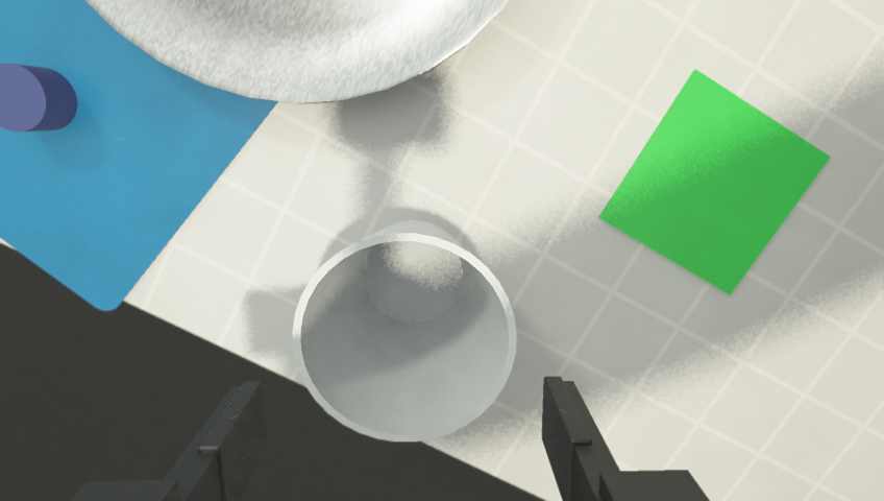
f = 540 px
Q1. Do I correct left or right to get aligned with the tile seen at (713, 183)?
A1. Right, judging by the image.

Q2. sideways move needed to align with the cylinder seen at (34, 98) in meters?
A2. 0.174 metres to the left.

Q3. Is the pointing axis of your fingers within 0.01 metres of the cup seen at (404, 334)? Yes or no?
A3. no

Q4. What's the left-right separation from the fingertips to the spot at (839, 185) in meters?
A4. 0.225 metres to the right.

Q5. What's the planar correction from the current tool axis to the spot at (387, 108) in meters?
A5. About 0.015 metres to the left and 0.087 metres up.

Q6. which direction should the robot hand go, and how much, to face the spot at (460, 435) straight on
[meters]
A6. Needs 0.024 metres to the right and 0.100 metres down to point at the spot at (460, 435).

Q7. Distance the end effector must still advance to draw level with the tile seen at (713, 183) in meters?
A7. The tile seen at (713, 183) is 0.141 metres ahead.

